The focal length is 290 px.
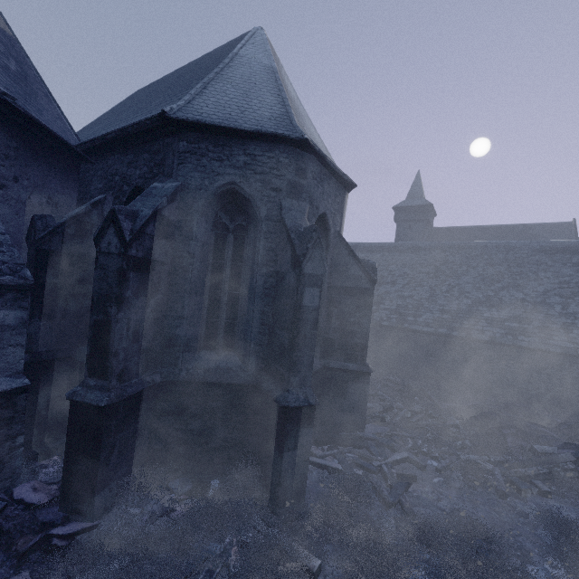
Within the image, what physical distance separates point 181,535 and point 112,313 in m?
3.67

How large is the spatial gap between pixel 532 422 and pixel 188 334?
12496 mm

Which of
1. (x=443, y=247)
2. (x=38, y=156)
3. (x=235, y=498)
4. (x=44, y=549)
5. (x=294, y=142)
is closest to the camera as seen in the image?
(x=44, y=549)

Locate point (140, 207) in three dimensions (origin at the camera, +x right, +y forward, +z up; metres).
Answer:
(-2.69, 5.23, 1.48)

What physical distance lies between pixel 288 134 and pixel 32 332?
6.89 meters

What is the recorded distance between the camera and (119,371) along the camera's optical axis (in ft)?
15.9

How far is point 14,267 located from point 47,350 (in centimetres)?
213

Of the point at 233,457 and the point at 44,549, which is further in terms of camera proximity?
the point at 233,457

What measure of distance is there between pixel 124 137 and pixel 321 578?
9164mm

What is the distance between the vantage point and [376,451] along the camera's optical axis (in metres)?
7.97

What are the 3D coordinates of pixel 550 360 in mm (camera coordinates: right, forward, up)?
(11812, 13102, -3214)

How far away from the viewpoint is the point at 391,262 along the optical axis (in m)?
21.9

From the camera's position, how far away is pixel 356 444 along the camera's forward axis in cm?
801

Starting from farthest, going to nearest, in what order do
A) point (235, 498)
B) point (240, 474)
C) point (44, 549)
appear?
point (240, 474)
point (235, 498)
point (44, 549)

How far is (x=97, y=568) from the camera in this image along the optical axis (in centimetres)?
391

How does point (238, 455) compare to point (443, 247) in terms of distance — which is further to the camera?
point (443, 247)

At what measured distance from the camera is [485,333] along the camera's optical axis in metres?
14.6

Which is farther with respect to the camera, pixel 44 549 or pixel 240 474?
pixel 240 474

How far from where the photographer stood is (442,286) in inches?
711

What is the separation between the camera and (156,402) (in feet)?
18.6

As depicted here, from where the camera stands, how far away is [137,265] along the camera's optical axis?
195 inches

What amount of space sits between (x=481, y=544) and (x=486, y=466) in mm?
3346

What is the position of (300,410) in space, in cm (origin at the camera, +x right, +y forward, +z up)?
(21, 529, -221)
